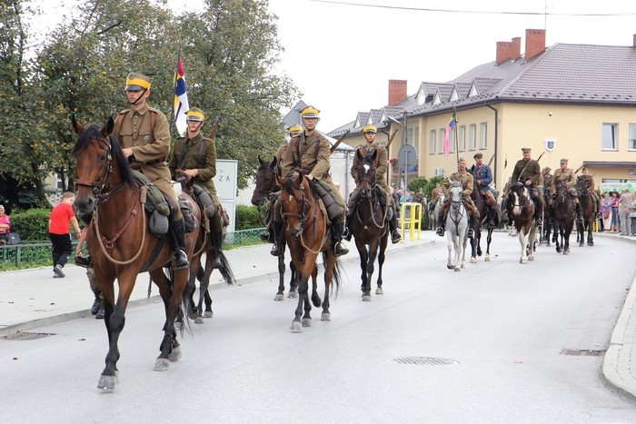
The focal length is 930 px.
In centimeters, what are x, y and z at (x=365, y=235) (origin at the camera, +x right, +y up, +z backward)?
(81, -40, -1593)

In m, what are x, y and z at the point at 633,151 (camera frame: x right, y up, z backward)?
(20.30, 3.91, -59.97)

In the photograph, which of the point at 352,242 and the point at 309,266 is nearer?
the point at 309,266

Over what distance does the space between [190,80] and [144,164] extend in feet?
84.7

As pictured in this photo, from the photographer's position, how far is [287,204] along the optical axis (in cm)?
1201

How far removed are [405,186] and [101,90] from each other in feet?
35.5

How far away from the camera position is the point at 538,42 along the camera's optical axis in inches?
2530

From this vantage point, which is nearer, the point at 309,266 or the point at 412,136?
the point at 309,266

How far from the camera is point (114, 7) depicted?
2952 cm

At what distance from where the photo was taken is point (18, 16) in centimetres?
2630

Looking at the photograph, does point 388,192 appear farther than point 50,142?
No

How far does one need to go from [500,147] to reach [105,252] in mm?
52310

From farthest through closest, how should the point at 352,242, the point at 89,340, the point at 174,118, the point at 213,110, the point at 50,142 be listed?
the point at 213,110 > the point at 352,242 > the point at 50,142 > the point at 174,118 > the point at 89,340

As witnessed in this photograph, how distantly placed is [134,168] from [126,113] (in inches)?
22.9

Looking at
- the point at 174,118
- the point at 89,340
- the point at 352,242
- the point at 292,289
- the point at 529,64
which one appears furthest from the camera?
the point at 529,64

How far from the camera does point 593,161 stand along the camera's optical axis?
58938mm

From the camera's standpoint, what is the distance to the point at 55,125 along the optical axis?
26.0 metres

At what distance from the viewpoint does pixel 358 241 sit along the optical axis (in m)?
16.0

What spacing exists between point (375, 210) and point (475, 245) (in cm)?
828

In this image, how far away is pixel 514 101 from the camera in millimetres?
58312

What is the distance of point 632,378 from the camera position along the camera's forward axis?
828cm

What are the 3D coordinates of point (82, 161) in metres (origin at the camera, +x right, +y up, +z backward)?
(-2.01, 0.43, -7.96)

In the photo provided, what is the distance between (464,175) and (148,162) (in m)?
13.7
